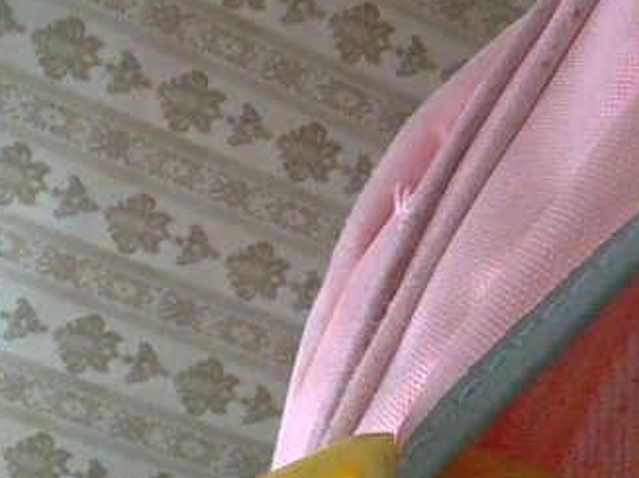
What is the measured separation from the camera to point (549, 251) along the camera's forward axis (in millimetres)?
83

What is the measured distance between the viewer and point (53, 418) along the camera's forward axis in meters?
0.86

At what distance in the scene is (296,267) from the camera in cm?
85.6

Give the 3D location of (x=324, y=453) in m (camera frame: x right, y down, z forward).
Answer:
(0.001, 0.023, 0.086)

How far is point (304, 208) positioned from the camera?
844 mm

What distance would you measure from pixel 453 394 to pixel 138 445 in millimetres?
854

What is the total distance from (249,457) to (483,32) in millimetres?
543

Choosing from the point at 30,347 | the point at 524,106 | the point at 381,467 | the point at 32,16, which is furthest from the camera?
the point at 30,347

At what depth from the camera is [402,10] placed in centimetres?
81.1

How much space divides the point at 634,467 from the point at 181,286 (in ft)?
2.51

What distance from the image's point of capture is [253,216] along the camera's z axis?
2.759 feet

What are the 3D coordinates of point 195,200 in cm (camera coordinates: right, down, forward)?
(-13.2, -4.2, 83.3)

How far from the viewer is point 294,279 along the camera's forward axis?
2.816 ft

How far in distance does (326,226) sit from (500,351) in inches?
30.47

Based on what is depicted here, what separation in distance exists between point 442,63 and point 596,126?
76.0cm

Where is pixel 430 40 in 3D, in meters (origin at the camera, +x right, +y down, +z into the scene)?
(0.121, -0.218, 0.819)

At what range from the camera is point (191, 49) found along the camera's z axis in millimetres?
802

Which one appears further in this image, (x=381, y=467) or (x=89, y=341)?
(x=89, y=341)

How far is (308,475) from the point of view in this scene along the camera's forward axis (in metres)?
0.08

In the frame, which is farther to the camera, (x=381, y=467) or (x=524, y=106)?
(x=524, y=106)

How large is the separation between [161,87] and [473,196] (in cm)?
73.6

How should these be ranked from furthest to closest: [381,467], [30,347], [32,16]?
[30,347] → [32,16] → [381,467]

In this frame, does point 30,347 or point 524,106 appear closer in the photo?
point 524,106
